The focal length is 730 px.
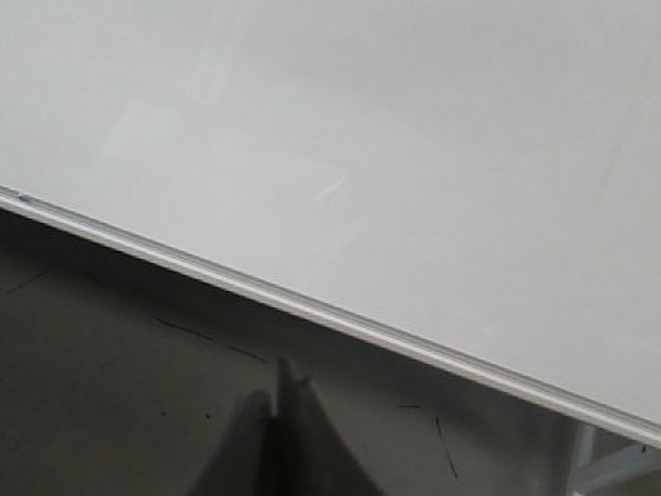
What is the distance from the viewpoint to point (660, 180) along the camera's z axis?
1.313ft

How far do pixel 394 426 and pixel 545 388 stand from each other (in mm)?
723

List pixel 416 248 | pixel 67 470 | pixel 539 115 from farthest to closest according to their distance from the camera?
pixel 67 470 → pixel 416 248 → pixel 539 115

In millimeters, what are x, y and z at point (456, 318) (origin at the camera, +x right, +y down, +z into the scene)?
(79, 44, 470)

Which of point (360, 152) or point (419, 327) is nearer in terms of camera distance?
point (360, 152)

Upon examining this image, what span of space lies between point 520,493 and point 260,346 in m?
0.46

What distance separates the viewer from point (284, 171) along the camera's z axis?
0.44 meters

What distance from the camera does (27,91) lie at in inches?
17.98

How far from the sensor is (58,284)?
1208mm

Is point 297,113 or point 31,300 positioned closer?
point 297,113

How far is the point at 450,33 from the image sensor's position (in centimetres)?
38.4

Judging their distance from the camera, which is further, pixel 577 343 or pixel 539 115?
pixel 577 343

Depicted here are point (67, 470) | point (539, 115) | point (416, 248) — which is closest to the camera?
point (539, 115)

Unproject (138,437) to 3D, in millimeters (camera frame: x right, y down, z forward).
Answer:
(-297, 294, 1118)

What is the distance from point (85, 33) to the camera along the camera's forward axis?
0.43m

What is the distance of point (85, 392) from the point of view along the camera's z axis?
1138mm

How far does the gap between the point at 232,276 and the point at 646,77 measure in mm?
272

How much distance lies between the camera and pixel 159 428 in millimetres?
1128

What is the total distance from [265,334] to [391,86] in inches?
33.58

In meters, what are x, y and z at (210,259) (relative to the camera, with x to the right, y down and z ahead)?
(-0.082, 0.008, 0.492)

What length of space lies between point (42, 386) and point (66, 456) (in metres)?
0.12

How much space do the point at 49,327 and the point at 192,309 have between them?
0.23 meters

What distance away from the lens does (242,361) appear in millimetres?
1189
